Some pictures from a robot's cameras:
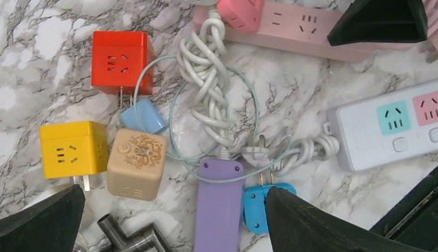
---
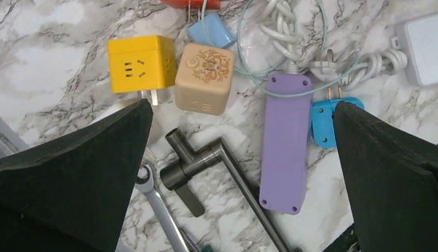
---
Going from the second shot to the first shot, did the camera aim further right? yes
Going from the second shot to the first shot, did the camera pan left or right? right
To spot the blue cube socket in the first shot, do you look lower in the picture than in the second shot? yes
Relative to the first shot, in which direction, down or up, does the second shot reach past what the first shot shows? down
